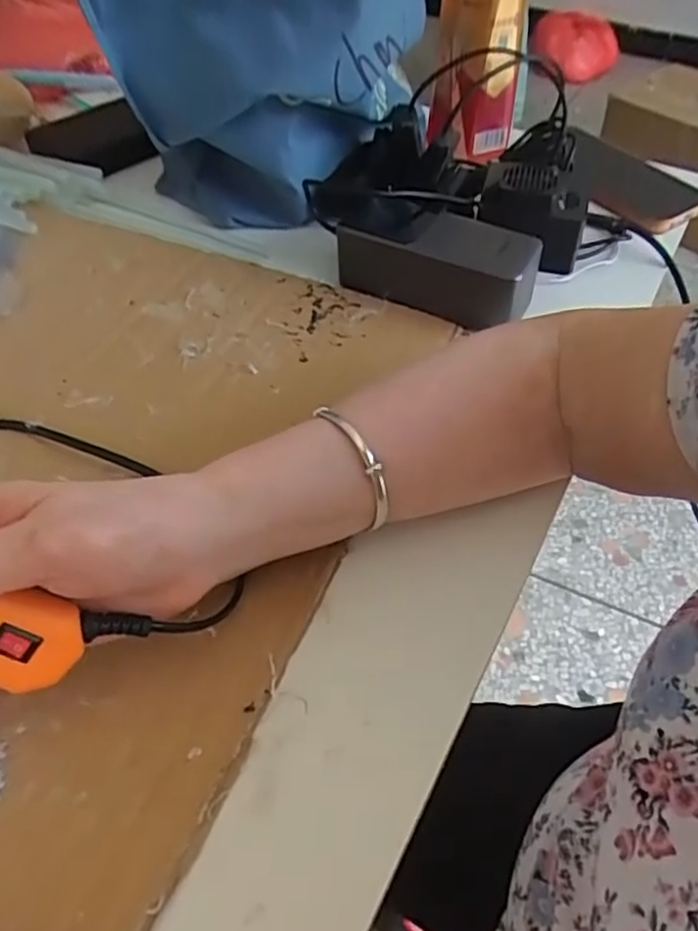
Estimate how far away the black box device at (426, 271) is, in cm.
45.0
